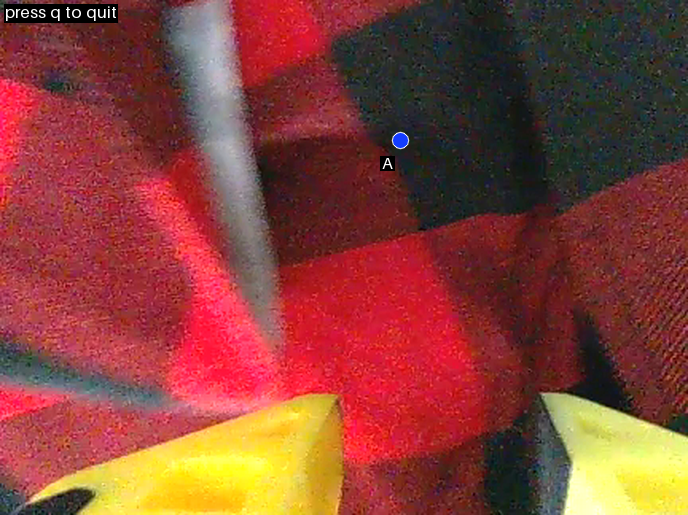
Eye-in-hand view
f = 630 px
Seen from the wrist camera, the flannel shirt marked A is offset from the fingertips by 7mm left.
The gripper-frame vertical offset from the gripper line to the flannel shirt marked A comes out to 34mm up.
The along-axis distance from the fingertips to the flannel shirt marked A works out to 31mm.
